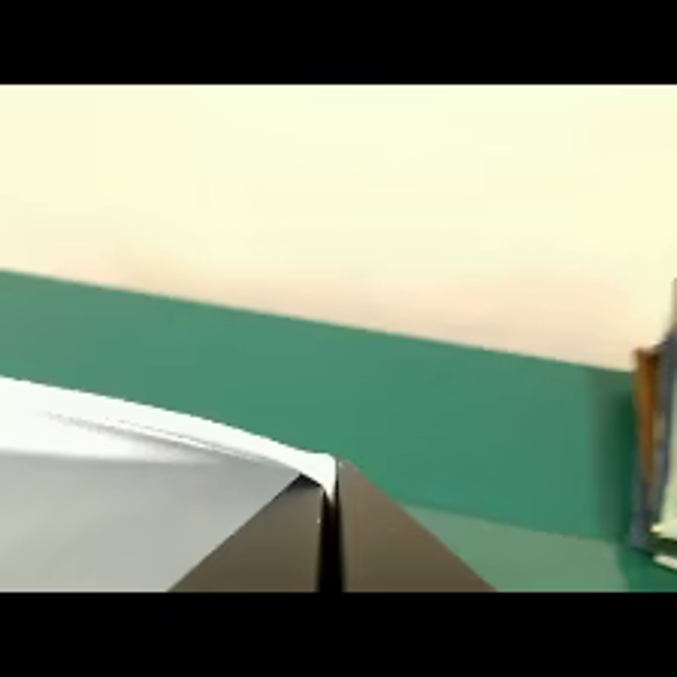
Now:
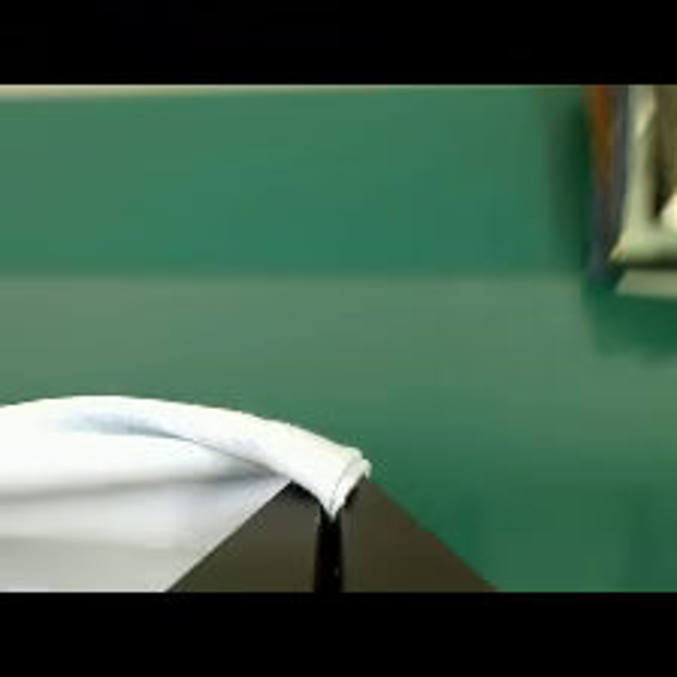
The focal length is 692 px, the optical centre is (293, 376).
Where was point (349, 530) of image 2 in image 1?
on the gripper
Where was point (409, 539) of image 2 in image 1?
on the gripper
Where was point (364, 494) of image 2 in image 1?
on the gripper
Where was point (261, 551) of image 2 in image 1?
on the gripper
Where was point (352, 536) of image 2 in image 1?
on the gripper
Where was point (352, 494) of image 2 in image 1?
on the gripper
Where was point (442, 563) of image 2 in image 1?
on the gripper
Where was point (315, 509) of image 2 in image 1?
on the gripper
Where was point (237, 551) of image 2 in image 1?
on the gripper
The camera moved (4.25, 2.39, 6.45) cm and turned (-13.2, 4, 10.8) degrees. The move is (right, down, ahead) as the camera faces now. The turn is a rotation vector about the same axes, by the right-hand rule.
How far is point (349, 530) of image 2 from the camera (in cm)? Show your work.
In image 1: it moves with the camera, so can't triangulate
Depth ≈ 12.9 cm
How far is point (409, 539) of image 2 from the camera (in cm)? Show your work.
In image 1: it moves with the camera, so can't triangulate
Depth ≈ 12.2 cm
